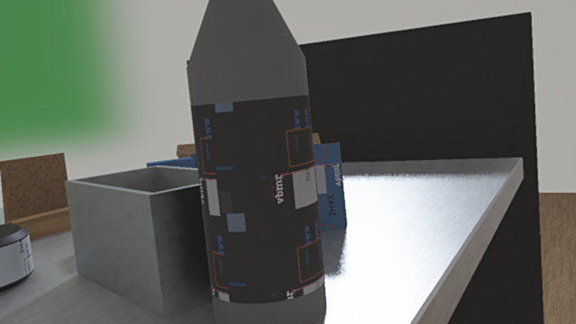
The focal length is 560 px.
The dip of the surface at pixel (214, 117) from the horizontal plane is 90 degrees.
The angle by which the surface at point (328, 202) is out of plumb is 0 degrees.
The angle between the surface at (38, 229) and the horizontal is 90 degrees.
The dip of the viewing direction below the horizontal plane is 7 degrees.
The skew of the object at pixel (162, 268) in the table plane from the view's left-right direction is 50 degrees.
